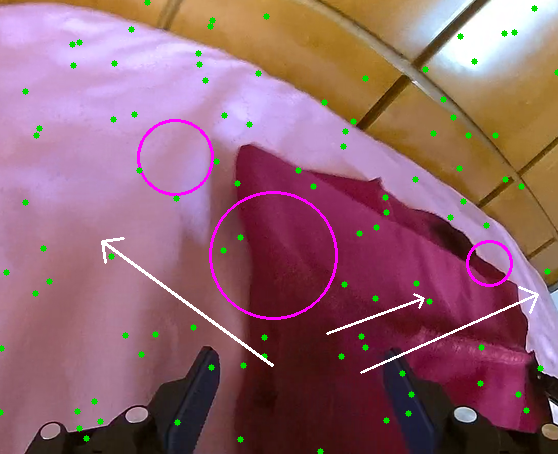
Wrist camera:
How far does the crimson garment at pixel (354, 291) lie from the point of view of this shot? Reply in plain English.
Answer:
177 millimeters, roughly.
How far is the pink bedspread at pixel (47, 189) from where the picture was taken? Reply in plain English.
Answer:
146 millimeters, roughly.
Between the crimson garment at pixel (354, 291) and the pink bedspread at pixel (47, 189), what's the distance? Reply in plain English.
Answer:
I'd say 191 millimeters.
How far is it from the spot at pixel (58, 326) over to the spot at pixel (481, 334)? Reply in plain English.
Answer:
Roughly 309 millimeters in a straight line.
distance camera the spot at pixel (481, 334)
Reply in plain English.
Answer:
That's 228 millimeters.
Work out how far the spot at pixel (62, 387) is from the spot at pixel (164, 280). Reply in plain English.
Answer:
About 74 millimeters, straight-line.
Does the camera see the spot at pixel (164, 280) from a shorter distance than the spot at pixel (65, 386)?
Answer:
no
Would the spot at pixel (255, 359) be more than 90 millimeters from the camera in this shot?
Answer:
yes
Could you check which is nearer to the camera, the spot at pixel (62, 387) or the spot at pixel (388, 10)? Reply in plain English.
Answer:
The spot at pixel (62, 387) is closer.
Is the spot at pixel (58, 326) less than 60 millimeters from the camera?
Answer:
no
